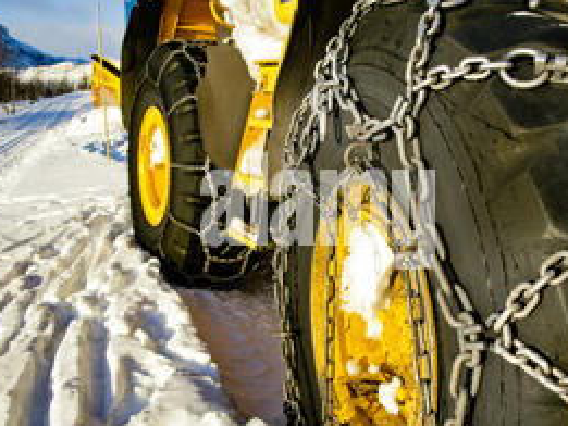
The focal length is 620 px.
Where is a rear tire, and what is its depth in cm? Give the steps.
Location: (181, 177)
Opposite edges: (162, 44), (194, 285)
Size in the image = √((194 − 162)² + (285 − 44)²) = 243 px
Actual size ≈ 154.7 cm
Depth = focal length × actual size / size in the image = 620 × 154.7 / 243 = 394.7 cm
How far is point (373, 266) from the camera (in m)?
2.881
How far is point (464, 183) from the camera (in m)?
2.638
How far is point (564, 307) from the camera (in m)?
2.529
